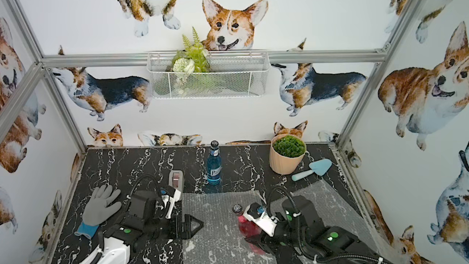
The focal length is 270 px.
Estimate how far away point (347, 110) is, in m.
1.143
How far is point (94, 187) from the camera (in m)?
1.097
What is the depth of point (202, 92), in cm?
92.2
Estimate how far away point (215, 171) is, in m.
1.041
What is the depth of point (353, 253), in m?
0.541
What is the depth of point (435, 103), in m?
0.794
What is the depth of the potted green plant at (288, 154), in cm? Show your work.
Endpoints: (288, 133), (288, 174)
Actual span ≈ 16.4 cm
Span in pixels = 174 - 133 = 41 px
Distance = focal length · actual span / span in pixels = 270 · 16.4 / 41 = 108.0 cm
